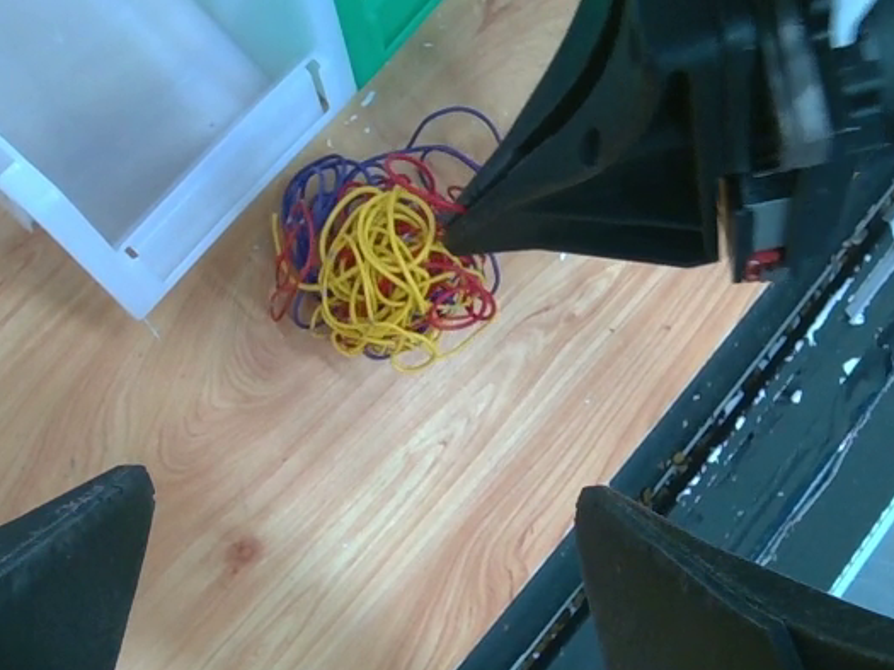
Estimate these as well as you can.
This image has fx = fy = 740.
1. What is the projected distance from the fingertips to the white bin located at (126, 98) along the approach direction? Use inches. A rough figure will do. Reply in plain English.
Along where the gripper points, the separation between its tips and the white bin located at (126, 98) is 7 in.
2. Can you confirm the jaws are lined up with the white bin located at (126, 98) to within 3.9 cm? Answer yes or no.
no
